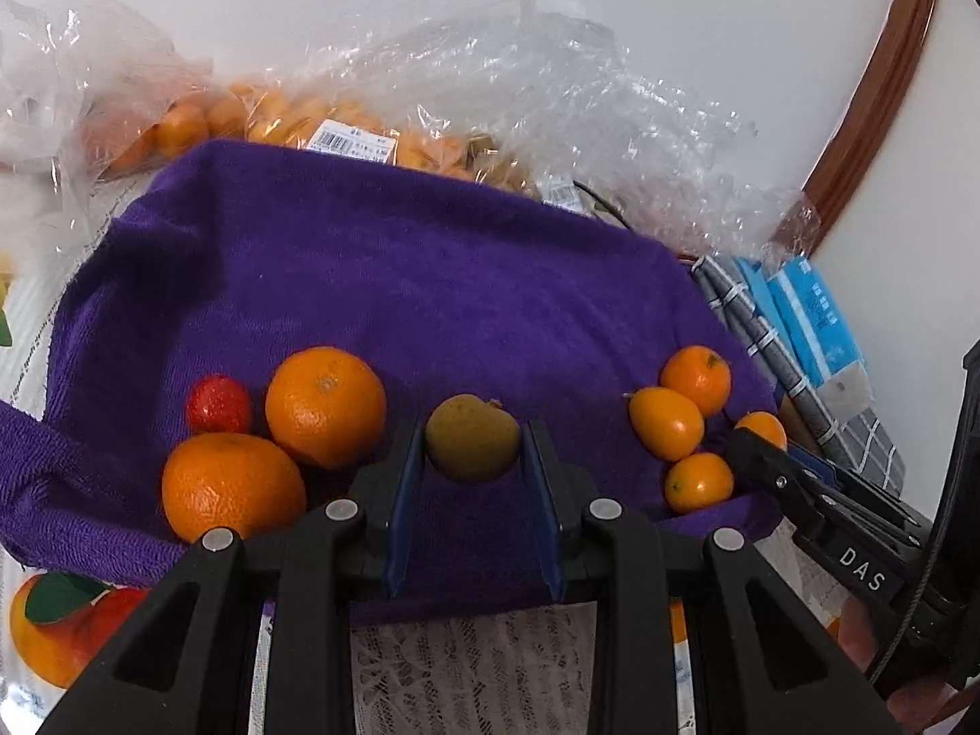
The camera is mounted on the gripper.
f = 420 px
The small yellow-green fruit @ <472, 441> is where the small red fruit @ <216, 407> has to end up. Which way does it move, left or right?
right
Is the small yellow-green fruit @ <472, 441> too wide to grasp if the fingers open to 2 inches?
nope
